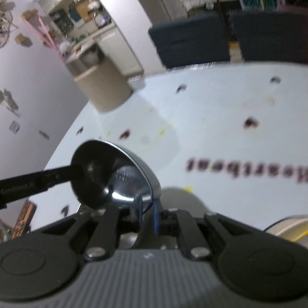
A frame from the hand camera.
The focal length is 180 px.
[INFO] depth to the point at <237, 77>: 0.40 m.
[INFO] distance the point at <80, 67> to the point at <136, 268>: 0.53 m.
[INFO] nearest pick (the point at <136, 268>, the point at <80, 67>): The point at <136, 268>.
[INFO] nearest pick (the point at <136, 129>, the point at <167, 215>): The point at <167, 215>.
